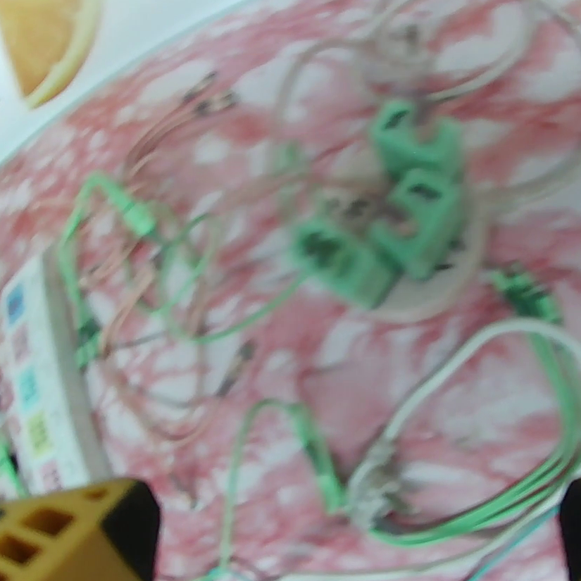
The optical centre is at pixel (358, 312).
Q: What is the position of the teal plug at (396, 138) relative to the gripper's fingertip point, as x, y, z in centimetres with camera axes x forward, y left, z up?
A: (12.0, -1.4, 11.8)
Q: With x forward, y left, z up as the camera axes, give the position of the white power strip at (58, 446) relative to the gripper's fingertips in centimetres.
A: (20.2, 23.8, -7.5)
